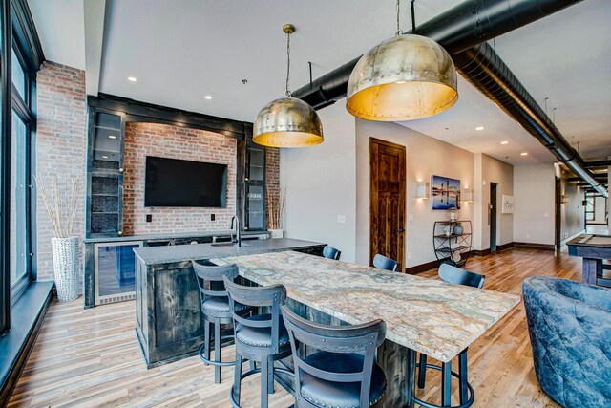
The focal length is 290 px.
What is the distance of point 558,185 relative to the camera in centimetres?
975

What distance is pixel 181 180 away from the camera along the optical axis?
5.17 metres

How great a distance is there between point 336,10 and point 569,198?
15.0 m

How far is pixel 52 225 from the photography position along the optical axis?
13.3 ft

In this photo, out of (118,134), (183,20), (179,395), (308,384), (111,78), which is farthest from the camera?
(118,134)

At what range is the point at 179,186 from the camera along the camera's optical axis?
5141 millimetres

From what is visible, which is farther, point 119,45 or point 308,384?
point 119,45

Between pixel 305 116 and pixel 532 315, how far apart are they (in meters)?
2.37

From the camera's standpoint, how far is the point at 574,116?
16.9 feet

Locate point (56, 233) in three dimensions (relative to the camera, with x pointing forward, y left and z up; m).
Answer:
(4.01, 3.42, -0.41)

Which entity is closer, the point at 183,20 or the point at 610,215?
the point at 183,20

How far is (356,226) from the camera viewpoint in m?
4.76

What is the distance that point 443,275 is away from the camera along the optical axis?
90.2 inches

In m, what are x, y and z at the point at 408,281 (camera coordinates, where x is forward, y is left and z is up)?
(2.02, -0.71, -0.54)

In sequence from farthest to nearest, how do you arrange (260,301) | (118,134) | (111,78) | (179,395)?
(118,134) > (111,78) > (179,395) > (260,301)

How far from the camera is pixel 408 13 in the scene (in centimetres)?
245

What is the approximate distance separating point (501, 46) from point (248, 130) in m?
4.18

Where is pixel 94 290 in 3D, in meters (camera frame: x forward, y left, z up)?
(4.00, 2.89, -1.19)

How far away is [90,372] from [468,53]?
4087 millimetres

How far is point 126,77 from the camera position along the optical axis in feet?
12.3

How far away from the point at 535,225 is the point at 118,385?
39.9 ft

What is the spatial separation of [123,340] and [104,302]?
1.41 metres

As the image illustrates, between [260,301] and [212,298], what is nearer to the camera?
[260,301]
